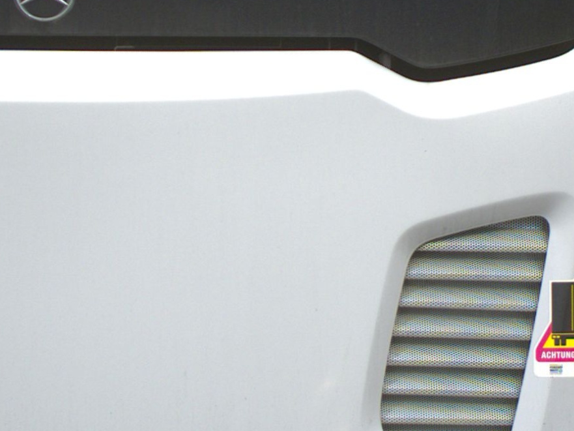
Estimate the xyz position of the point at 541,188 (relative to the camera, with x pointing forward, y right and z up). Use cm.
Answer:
(382, 44, 5)

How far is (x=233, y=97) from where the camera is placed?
150 inches

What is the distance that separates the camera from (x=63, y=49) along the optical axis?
3842 millimetres

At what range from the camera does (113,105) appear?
381cm

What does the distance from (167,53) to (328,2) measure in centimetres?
29

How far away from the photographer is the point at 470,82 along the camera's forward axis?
12.6 ft

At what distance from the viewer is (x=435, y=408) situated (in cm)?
386

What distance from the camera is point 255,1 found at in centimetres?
382

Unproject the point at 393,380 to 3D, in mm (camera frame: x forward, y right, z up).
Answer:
(3823, 183, -281)

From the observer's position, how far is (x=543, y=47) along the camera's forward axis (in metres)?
3.86

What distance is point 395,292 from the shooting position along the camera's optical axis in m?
3.79

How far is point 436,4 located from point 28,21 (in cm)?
70

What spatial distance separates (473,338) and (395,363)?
165mm

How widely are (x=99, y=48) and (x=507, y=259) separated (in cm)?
79

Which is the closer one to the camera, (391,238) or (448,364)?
(448,364)

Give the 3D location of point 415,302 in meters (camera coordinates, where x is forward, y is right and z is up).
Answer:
(3.83, 0.22, -0.15)

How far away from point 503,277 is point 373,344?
0.26 m

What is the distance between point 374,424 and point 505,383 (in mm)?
272

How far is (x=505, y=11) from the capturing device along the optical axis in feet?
12.5
